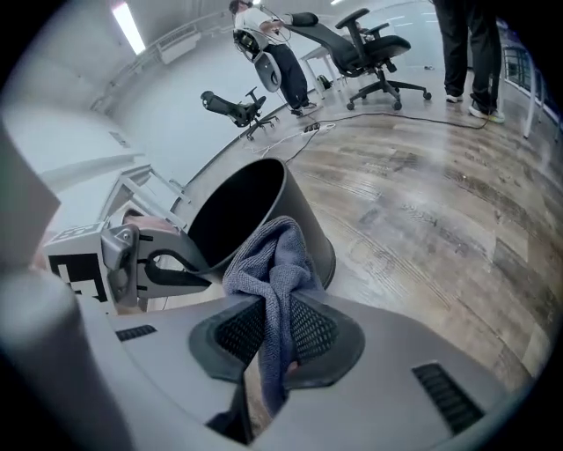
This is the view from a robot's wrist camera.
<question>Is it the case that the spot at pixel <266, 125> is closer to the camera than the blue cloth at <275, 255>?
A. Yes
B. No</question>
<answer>B. No</answer>
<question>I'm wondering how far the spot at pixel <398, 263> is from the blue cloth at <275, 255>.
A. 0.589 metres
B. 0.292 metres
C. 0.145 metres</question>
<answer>B. 0.292 metres</answer>
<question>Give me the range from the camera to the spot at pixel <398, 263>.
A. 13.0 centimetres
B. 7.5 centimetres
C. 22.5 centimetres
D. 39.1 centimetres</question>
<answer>C. 22.5 centimetres</answer>
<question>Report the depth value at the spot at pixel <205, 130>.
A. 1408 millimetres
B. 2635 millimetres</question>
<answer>B. 2635 millimetres</answer>
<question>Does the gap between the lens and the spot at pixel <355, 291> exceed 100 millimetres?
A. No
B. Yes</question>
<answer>B. Yes</answer>
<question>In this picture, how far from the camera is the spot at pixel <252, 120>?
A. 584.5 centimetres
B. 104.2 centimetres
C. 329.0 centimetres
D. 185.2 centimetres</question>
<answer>D. 185.2 centimetres</answer>
